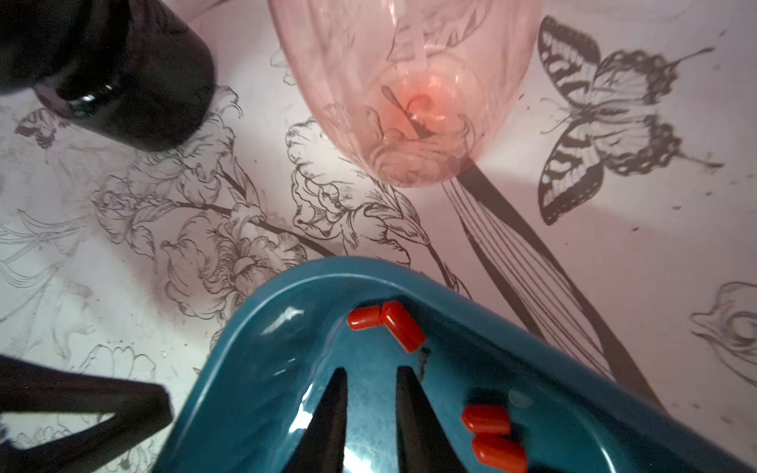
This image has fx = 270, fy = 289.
**Question:** How far does the blue tray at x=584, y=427 sit to either side of the jaws? Give it in m.
**Answer:** 0.085 m right

